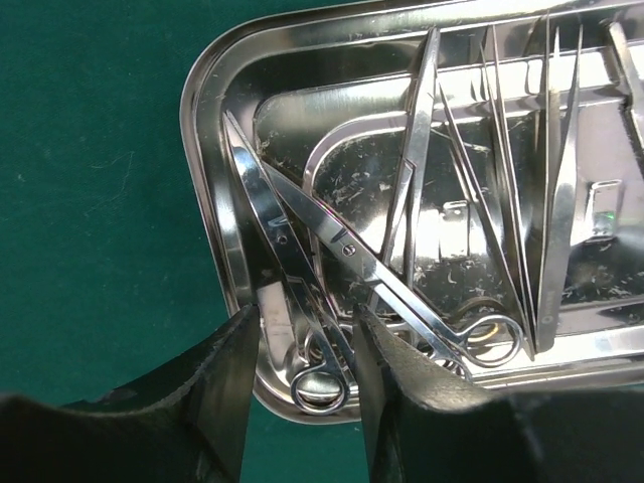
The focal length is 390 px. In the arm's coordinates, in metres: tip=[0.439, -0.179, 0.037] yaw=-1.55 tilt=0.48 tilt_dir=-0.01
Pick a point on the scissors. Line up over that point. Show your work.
Scissors: at (314, 306)
Spot straight below the gripper: (307, 290)
Error right in the image ≈ 0.003 m
Error up in the image ≈ -0.008 m
Image right, in the arm's axes = (cos(yaw), sin(yaw)) = (cos(-1.55), sin(-1.55)) = (0.021, -1.000)
Image up, in the arm's axes = (-sin(yaw), cos(yaw)) = (1.000, 0.021)
Move = error right × image right + error up × image up = 0.003 × (0.021, -1.000) + (-0.008) × (1.000, 0.021) = (-0.008, -0.003) m
Goal = tip + move = (0.439, -0.179) + (-0.008, -0.003) = (0.431, -0.182) m
Distance to move = √((-0.008)² + (-0.003)²) = 0.009 m
Lined up before moving (within 0.02 m)? 0.009 < 0.02, so yes
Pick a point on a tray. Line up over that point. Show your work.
Tray: at (314, 83)
Spot straight below the gripper: (307, 290)
Error right in the image ≈ 0.003 m
Error up in the image ≈ 0.080 m
Image right, in the arm's axes = (cos(yaw), sin(yaw)) = (cos(-1.55), sin(-1.55)) = (0.021, -1.000)
Image up, in the arm's axes = (-sin(yaw), cos(yaw)) = (1.000, 0.021)
Move = error right × image right + error up × image up = 0.003 × (0.021, -1.000) + 0.080 × (1.000, 0.021) = (0.080, -0.001) m
Goal = tip + move = (0.439, -0.179) + (0.080, -0.001) = (0.519, -0.180) m
Distance to move = √(0.080² + (-0.001)²) = 0.080 m
Lined up before moving (within 0.02 m)? 0.080 ≥ 0.02, so no
